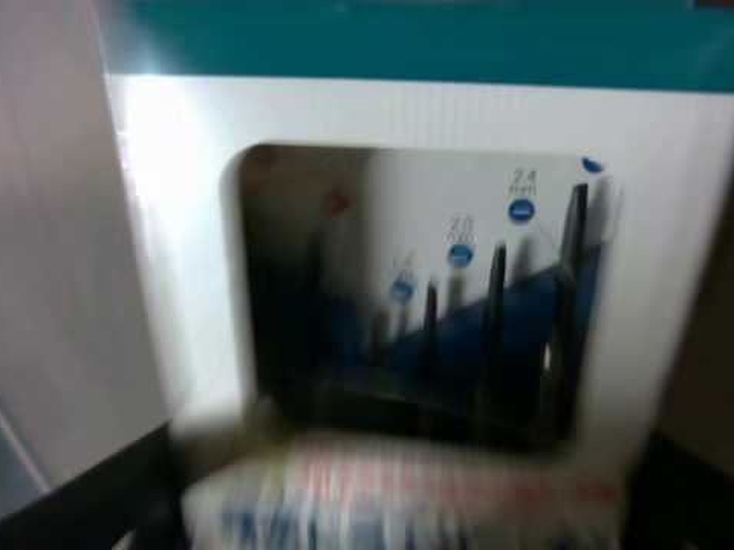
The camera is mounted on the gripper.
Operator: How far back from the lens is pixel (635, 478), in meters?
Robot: 0.075 m
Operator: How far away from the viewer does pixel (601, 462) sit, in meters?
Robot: 0.071 m
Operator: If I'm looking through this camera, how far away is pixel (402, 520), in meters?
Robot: 0.070 m
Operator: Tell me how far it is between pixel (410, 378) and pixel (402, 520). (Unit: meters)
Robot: 0.021 m
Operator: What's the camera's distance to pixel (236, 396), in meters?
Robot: 0.072 m
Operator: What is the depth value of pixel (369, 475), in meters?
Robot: 0.072 m
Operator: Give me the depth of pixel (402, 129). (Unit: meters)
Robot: 0.056 m
